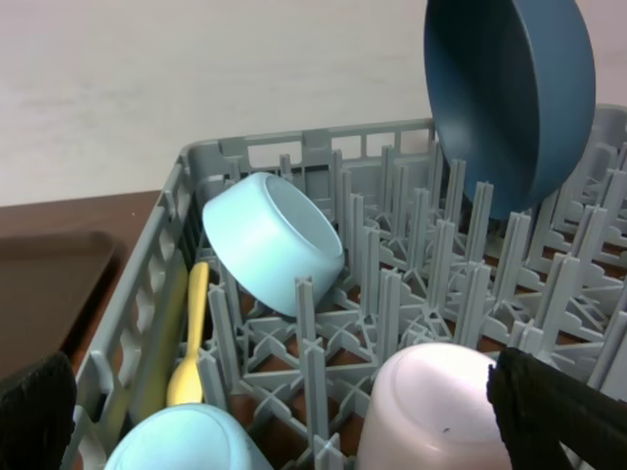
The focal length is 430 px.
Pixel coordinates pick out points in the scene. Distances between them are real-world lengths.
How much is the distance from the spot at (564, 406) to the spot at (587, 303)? 31.5 cm
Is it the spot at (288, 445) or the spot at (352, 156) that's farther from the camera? The spot at (352, 156)
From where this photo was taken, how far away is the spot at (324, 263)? 29.5 cm
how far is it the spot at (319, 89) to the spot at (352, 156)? 12.1 cm
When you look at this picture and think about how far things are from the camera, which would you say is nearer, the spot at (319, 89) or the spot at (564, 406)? The spot at (564, 406)
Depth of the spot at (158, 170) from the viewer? 59.1 cm
